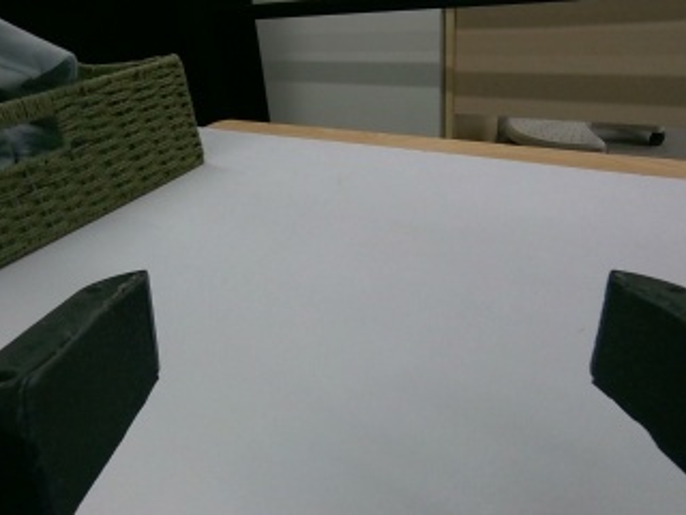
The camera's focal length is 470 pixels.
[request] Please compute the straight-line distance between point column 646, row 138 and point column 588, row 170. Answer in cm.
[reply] ~167.3 cm
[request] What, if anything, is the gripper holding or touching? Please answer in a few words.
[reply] Nothing at all
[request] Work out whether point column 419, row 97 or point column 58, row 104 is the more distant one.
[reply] Point column 419, row 97
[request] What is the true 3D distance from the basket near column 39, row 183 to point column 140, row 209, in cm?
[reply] ~8.7 cm
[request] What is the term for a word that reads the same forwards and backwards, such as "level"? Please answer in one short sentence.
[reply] Such a word is called a palindrome.
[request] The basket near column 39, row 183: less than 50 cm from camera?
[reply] Yes
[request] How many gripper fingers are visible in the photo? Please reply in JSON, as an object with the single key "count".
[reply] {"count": 2}
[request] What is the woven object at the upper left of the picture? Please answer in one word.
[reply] Basket
